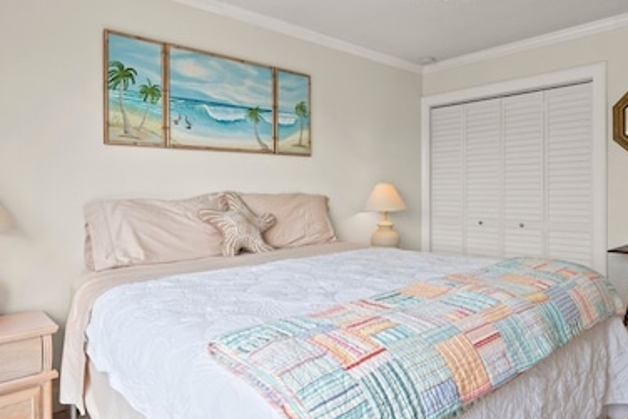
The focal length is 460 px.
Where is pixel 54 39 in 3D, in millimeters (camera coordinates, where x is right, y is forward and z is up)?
(-1350, 2508, 891)

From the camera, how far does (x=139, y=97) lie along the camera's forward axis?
279 cm

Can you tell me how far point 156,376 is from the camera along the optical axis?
1359mm

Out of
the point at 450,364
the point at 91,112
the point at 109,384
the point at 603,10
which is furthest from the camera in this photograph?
the point at 603,10

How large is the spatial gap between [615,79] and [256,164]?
2.69 m

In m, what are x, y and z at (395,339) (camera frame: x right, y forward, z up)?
(0.22, 1.20, -0.35)

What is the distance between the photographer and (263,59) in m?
3.35

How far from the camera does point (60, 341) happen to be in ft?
8.19

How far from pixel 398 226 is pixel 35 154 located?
294cm

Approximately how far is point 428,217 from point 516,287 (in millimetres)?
2827

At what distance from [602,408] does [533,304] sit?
87 centimetres

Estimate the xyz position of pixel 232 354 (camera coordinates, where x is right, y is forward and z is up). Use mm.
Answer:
(-195, 1138, -357)

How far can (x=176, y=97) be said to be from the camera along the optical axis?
293 cm

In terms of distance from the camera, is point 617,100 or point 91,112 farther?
point 617,100

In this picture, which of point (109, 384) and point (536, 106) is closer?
point (109, 384)

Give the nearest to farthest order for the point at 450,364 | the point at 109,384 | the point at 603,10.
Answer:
the point at 450,364 < the point at 109,384 < the point at 603,10

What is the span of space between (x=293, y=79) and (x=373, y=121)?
94 centimetres

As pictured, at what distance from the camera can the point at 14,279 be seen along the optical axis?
2363 millimetres

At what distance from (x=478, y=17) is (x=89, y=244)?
2940 mm

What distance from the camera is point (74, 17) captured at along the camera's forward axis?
2.57m

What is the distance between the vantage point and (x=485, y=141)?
4.08m

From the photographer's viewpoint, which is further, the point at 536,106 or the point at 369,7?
the point at 536,106

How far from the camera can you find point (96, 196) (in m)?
2.64
